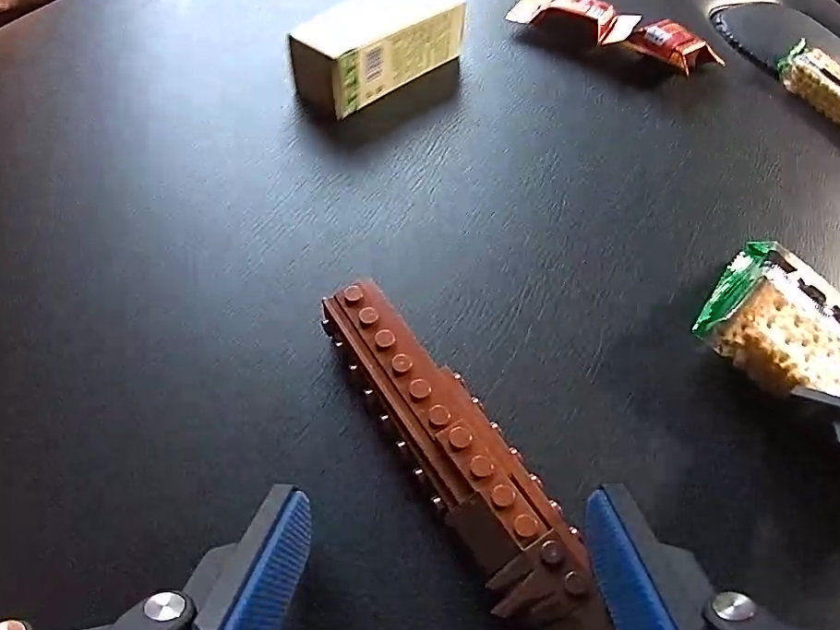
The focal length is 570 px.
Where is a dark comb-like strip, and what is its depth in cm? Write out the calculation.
Pixel: (532, 559)
Edge pixels: (476, 563), (560, 511)
Apparent size = sqrt((560 - 476)^2 + (563 - 511)^2) = 99 px
True size ≈ 2.2 cm
Distance = focal length * true size / apparent size = 570 * 2.2 / 99 = 12.7 cm
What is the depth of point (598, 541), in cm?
10.8
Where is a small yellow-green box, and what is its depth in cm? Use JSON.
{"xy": [373, 42], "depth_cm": 18.9}
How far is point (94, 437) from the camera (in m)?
0.14
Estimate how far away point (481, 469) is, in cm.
12.3
